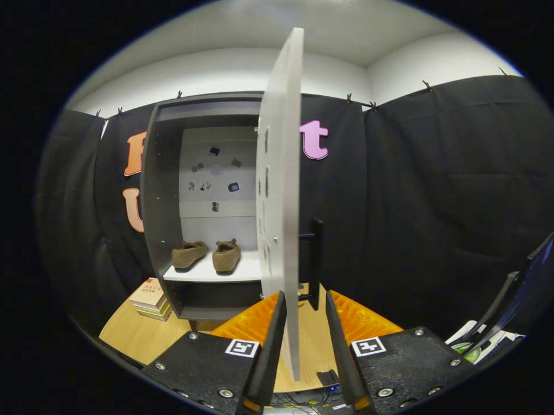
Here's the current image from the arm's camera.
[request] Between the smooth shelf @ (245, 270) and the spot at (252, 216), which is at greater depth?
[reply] the spot at (252, 216)
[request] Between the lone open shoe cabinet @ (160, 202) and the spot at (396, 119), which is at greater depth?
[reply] the spot at (396, 119)
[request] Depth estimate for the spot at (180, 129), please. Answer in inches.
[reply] 26.4 in
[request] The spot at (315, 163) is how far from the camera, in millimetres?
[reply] 966 mm
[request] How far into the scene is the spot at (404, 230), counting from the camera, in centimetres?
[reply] 81.4 cm
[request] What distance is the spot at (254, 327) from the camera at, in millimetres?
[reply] 85 mm
